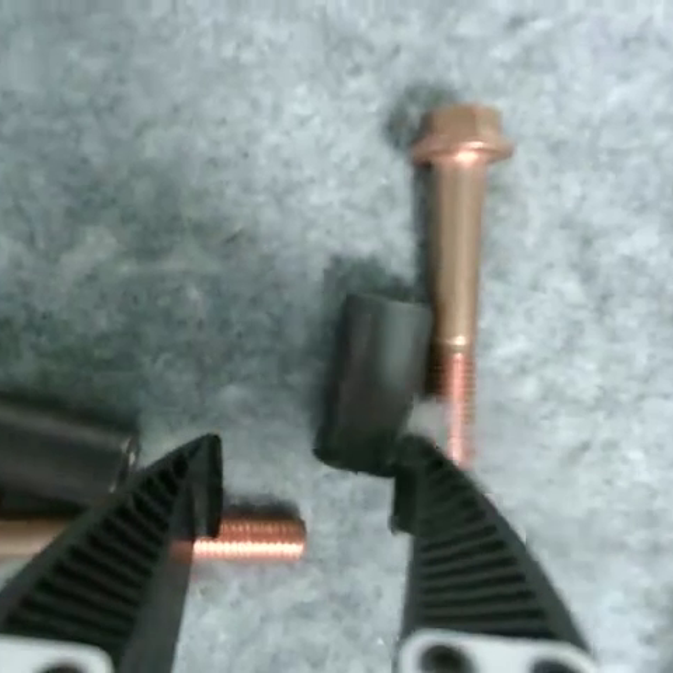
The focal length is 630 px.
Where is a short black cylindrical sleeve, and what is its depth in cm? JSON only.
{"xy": [376, 380], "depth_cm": 11.9}
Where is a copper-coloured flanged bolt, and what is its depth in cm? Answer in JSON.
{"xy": [456, 239], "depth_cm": 12.3}
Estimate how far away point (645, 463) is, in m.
0.132
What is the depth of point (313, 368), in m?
0.132
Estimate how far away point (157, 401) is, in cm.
13.1
